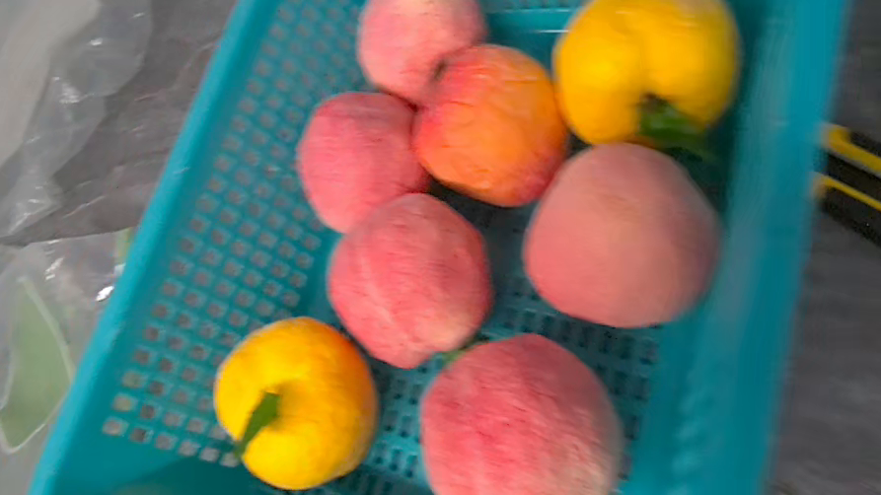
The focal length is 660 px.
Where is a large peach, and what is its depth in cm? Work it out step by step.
Location: (521, 433)
Edge pixels: (423, 460), (618, 421)
Apparent span = sqrt((618 - 423)^2 + (460 - 421)^2) = 199 px
True span: about 7.3 cm
Distance = focal length * true span / apparent span = 660 * 7.3 / 199 = 24.2 cm
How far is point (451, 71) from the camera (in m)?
0.313
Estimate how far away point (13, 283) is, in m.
0.545
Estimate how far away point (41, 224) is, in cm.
56.2
